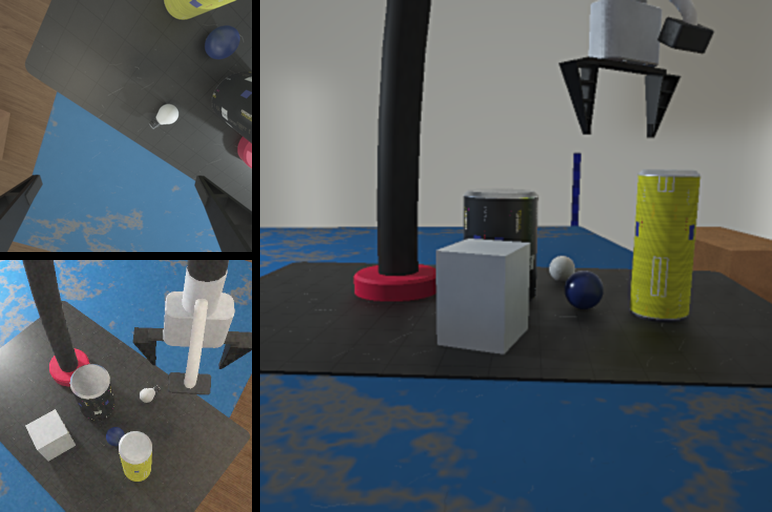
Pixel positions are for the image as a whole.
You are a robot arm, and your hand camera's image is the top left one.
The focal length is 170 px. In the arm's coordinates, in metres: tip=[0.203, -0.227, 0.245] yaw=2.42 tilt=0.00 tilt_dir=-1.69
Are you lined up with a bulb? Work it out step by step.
Bulb: pixel (165, 116)
Spot straight below the gripper: (124, 100)
Offset right in the picture ≈ 0.059 m
Offset up in the picture ≈ -0.014 m
Picture right, in the arm's axes = (cos(yaw), sin(yaw)) = (cos(2.42), sin(2.42)) = (-0.751, 0.661)
Picture up, in the arm's axes = (-sin(yaw), cos(yaw)) = (-0.661, -0.751)
Move = offset right × picture right + offset up × picture up = 0.059 × (-0.751, 0.661) + (-0.014) × (-0.661, -0.751) = (-0.035, 0.050) m
New position = tip + move = (0.203, -0.227) + (-0.035, 0.050) = (0.168, -0.177) m
Distance to move = √((-0.035)² + 0.050²) = 0.061 m
Lined up (within 0.02 m)? 0.061 ≥ 0.02, so no
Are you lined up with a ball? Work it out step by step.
Ball: pixel (222, 42)
Spot straight below the gripper: (124, 100)
Offset right in the picture ≈ 0.113 m
Offset up in the picture ≈ 0.081 m
Picture right, in the arm's axes = (cos(yaw), sin(yaw)) = (cos(2.42), sin(2.42)) = (-0.751, 0.661)
Picture up, in the arm's axes = (-sin(yaw), cos(yaw)) = (-0.661, -0.751)
Move = offset right × picture right + offset up × picture up = 0.113 × (-0.751, 0.661) + 0.081 × (-0.661, -0.751) = (-0.138, 0.014) m
New position = tip + move = (0.203, -0.227) + (-0.138, 0.014) = (0.065, -0.213) m
Distance to move = √((-0.138)² + 0.014²) = 0.139 m
Lined up (within 0.02 m)? 0.139 ≥ 0.02, so no
